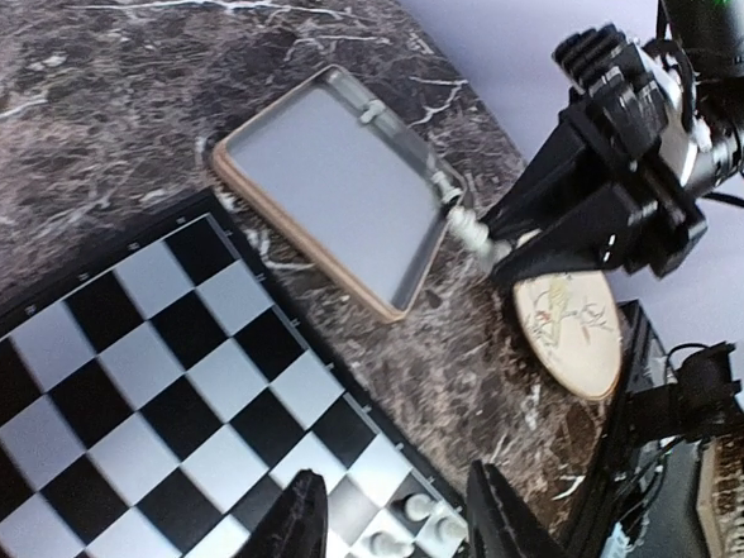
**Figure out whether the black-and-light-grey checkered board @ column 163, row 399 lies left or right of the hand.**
Left.

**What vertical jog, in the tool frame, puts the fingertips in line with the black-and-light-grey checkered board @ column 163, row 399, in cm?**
Down 4.6 centimeters.

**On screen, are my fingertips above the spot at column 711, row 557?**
Yes.

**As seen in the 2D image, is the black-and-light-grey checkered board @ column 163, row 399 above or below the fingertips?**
Above.

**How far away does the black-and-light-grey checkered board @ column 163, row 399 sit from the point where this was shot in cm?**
About 17.8 centimeters.

